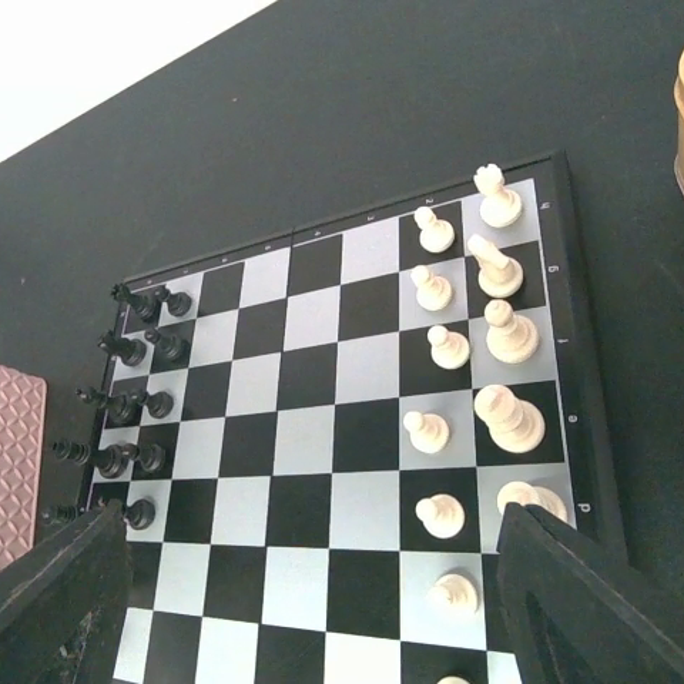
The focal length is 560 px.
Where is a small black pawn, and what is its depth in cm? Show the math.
Pixel: (127, 349)
Edges: (104, 334), (142, 358)
Span in the image = sqrt((142 - 104)**2 + (358 - 334)**2) = 45 px
Physical span ~ 2.7 cm
Depth = focal length * physical span / span in the image = 560 * 2.7 / 45 = 33.6 cm
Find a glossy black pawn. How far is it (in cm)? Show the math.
Pixel: (143, 307)
Edges: (111, 291), (155, 313)
Span in the image = sqrt((155 - 111)**2 + (313 - 291)**2) = 49 px
Physical span ~ 3.0 cm
Depth = focal length * physical span / span in the image = 560 * 3.0 / 49 = 34.3 cm
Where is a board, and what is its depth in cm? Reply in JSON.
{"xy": [285, 562], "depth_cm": 24.1}
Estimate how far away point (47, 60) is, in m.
0.554
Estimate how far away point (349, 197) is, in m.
0.322
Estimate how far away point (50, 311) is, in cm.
45.3
